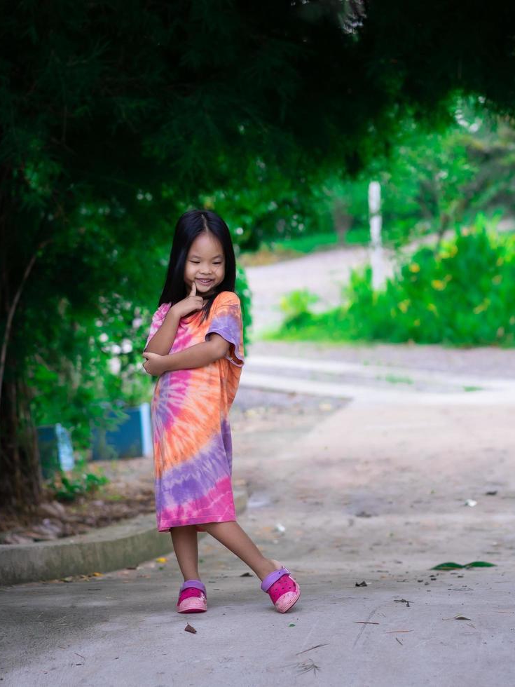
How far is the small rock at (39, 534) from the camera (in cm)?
639.6
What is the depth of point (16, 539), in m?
6.18
